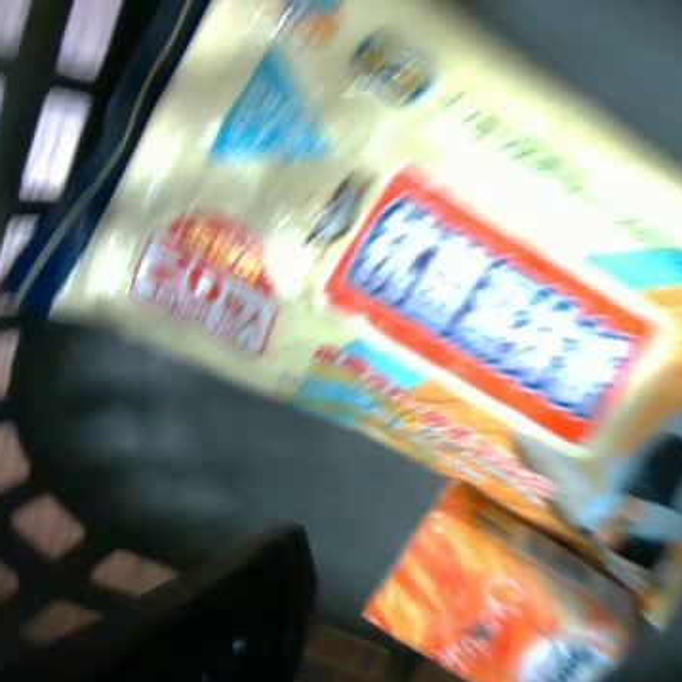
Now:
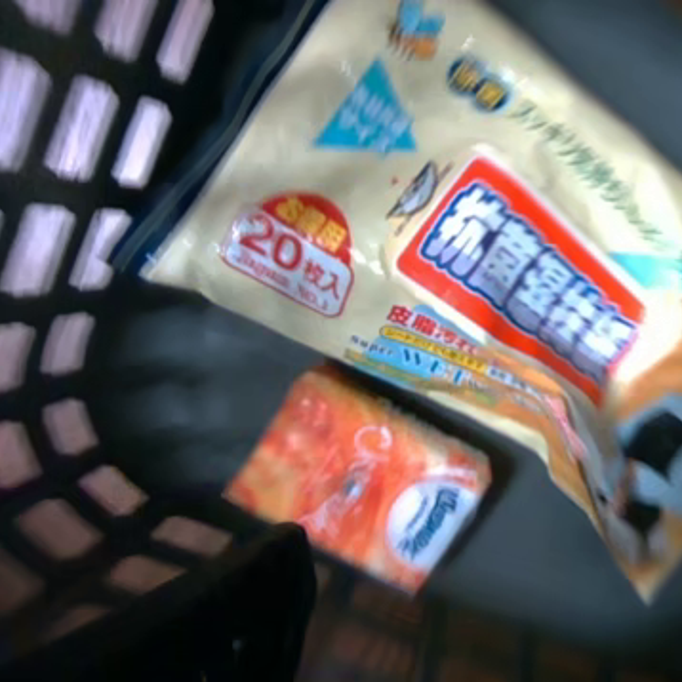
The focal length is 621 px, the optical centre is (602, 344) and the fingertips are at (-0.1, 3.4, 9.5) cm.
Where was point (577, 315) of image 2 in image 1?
[554, 335]
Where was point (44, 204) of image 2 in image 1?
out of view
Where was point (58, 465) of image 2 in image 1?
out of view
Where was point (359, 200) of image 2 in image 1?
[273, 222]
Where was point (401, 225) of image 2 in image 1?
[322, 251]
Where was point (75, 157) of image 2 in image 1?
out of view
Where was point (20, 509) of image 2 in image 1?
out of view
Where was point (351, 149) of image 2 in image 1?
[258, 163]
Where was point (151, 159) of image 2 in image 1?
[69, 163]
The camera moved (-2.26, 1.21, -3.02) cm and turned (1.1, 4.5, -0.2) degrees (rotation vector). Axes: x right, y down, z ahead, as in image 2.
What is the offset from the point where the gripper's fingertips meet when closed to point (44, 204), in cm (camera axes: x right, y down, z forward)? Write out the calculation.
Same point in image 1: out of view, so can't triangulate
Depth by eye: about 15.8 cm
Right of the camera: about -14.4 cm
Down from the camera: about -3.6 cm
From the fingertips = (right, down, depth) - fingertips = (-14.4, -3.6, 15.8) - (-0.1, 3.4, 9.5) = (-14.3, -7.0, 6.3) cm
Would closing now pinch that exact spot? no
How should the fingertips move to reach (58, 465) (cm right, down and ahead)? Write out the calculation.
Same point in image 1: out of view, so can't triangulate
Depth by eye: about 18.7 cm
Right of the camera: about -16.6 cm
Down from the camera: about 3.7 cm
From the fingertips = (right, down, depth) - fingertips = (-16.6, 3.7, 18.7) - (-0.1, 3.4, 9.5) = (-16.5, 0.3, 9.2) cm
Would closing now pinch that exact spot? no
